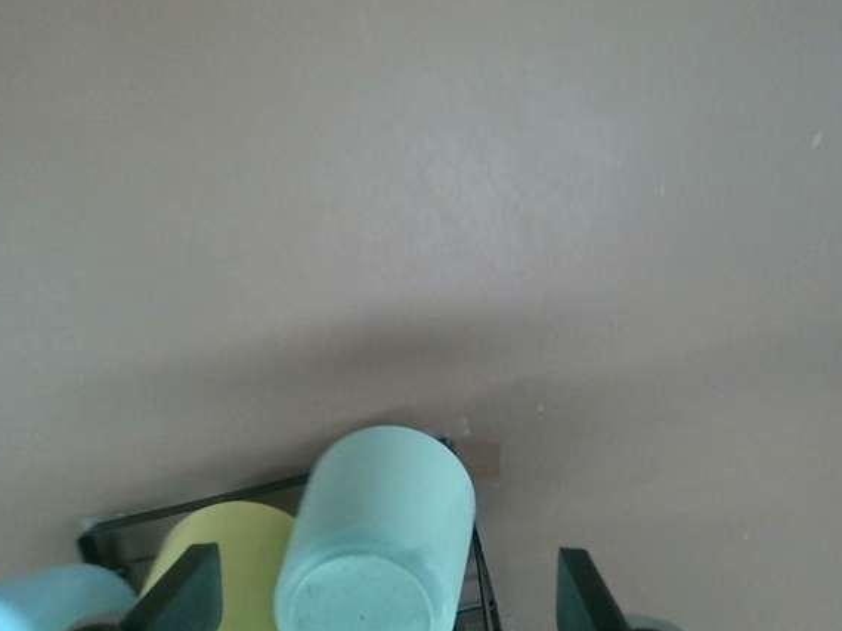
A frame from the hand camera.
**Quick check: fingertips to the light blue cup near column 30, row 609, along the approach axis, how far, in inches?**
1.6in

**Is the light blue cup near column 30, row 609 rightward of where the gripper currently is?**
no

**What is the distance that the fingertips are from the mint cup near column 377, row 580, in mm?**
22mm

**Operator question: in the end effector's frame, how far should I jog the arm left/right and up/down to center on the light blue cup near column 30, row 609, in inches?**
left 5.4in, down 1.6in

